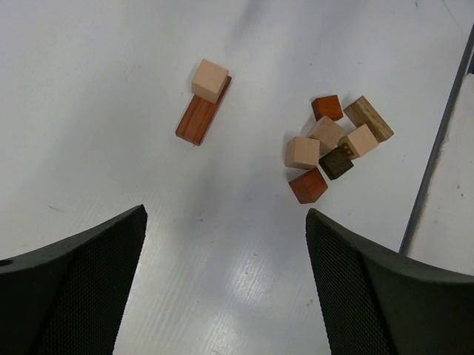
If the image were rotated by 180 degrees, would the reddish block at (308, 186) lie to the left or right of the light tan cube at (209, 79)? left
Does moving the reddish block at (308, 186) leftward, as the camera sees it, eat into the gap between it and the light tan cube at (209, 79)? yes
Trimming the image upward from its lower edge, which of the light tan cube at (209, 79) or the reddish block at (308, 186) is the last to be trimmed off? the light tan cube
